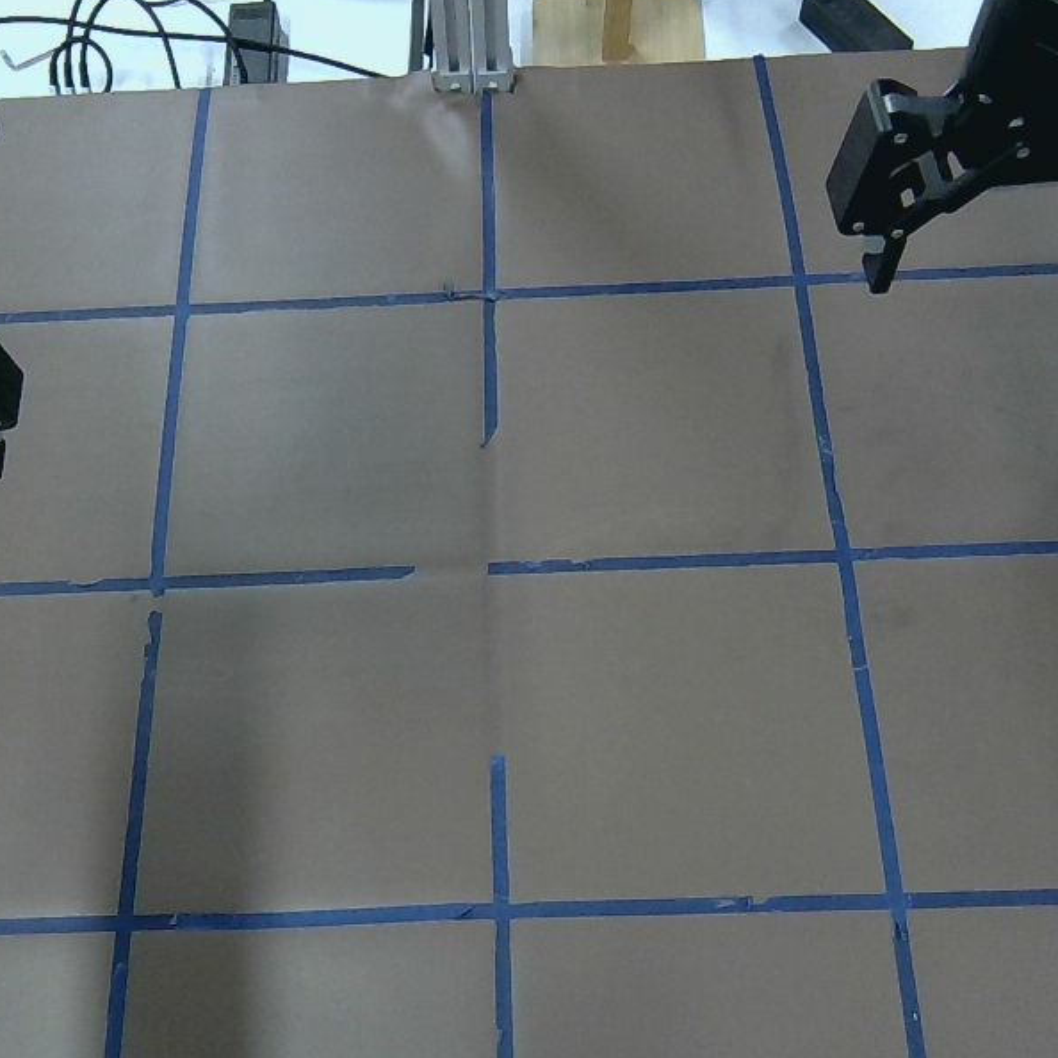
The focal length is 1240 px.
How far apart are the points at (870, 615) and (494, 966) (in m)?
0.348
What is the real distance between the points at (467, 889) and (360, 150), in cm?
62.5
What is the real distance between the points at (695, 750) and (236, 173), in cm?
61.4
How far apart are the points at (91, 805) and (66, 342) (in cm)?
38.2
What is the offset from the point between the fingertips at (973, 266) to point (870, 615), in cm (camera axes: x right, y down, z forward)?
4.4, 16.6, 28.3
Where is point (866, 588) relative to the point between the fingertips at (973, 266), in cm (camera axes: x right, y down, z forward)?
4.5, 14.8, 29.3
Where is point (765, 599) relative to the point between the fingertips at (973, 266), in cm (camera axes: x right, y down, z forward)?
-2.6, 15.5, 29.2
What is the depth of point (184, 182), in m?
1.045
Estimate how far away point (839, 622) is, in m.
0.854
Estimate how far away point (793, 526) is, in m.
0.886
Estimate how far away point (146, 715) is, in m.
0.855
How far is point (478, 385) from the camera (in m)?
0.949
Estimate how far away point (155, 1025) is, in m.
0.767
